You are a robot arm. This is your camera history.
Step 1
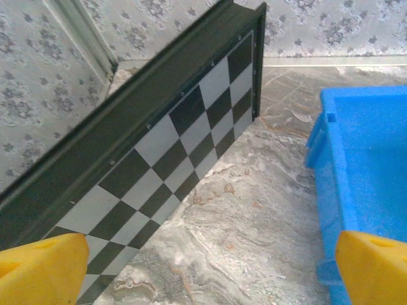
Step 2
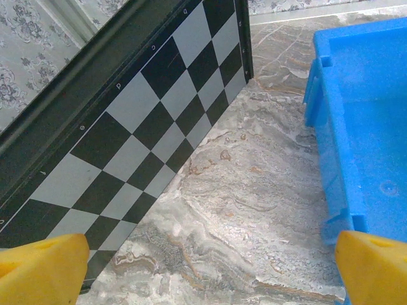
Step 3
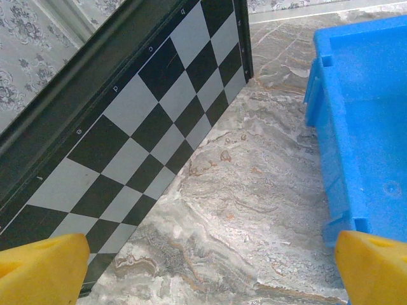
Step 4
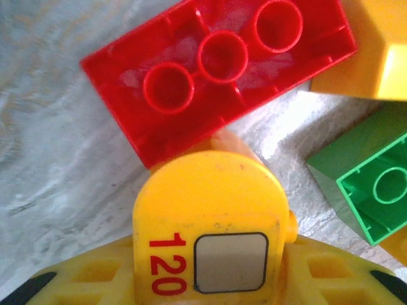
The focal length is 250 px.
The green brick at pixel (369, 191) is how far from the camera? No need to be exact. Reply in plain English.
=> Estimated at 82 mm.
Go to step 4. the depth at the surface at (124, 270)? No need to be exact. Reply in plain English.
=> Maybe 65 mm.
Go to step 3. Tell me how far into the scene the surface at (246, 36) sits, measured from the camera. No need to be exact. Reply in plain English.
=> Somewhere near 287 mm.
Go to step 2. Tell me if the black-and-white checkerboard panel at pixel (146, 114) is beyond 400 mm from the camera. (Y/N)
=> N.
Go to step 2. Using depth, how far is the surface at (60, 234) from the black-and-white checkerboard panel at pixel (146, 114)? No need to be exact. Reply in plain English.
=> My estimate is 127 mm.
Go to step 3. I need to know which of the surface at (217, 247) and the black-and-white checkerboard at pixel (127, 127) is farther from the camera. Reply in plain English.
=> My answer is the surface at (217, 247).
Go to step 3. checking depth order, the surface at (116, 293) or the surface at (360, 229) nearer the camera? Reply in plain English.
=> The surface at (360, 229).
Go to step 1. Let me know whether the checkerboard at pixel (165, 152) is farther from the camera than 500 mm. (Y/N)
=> N.
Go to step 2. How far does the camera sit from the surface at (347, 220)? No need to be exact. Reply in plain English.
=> Roughly 170 mm from the viewpoint.
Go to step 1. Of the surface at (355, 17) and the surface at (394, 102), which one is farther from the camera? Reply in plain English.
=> Probably the surface at (355, 17).
